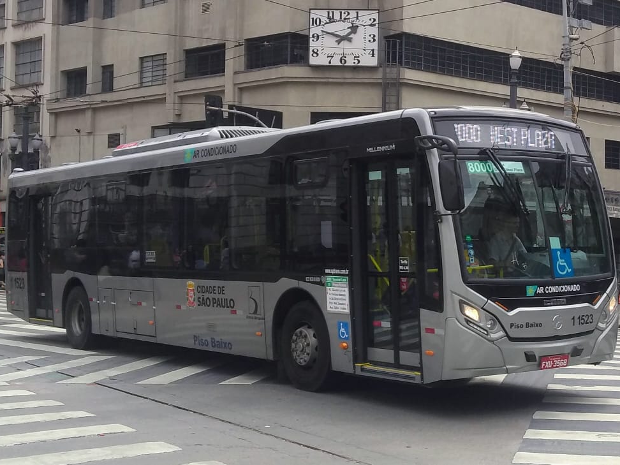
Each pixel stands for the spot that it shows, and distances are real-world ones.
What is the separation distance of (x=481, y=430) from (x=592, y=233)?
2847 millimetres

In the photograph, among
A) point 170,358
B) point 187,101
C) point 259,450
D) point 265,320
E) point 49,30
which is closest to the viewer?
point 259,450

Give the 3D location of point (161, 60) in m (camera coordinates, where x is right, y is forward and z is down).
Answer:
(-6.50, 39.02, -7.49)

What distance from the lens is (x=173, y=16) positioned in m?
38.2

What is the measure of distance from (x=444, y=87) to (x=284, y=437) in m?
26.9

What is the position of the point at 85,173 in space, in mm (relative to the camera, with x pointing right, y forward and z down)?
(-4144, 16525, -1085)

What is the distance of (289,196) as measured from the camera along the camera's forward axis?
11789mm

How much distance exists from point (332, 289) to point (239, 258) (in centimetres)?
214

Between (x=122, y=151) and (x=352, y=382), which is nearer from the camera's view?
(x=352, y=382)

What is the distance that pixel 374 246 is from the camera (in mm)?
10610

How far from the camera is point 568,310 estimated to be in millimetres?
9996

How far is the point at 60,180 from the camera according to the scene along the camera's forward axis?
1731cm

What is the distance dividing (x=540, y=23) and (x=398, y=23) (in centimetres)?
753

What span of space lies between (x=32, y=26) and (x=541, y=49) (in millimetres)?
26640

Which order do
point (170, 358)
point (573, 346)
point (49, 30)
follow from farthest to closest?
point (49, 30) → point (170, 358) → point (573, 346)

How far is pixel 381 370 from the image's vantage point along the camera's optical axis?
33.8 ft

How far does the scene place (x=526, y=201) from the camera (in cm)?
995

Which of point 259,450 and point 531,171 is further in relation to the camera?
point 531,171

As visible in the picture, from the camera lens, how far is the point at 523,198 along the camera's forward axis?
9941mm

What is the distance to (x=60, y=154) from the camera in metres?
43.8

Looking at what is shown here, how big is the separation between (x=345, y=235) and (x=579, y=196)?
2798mm

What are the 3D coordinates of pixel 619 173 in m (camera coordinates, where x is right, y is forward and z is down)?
(13.75, 39.80, -2.61)

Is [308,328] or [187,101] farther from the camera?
[187,101]
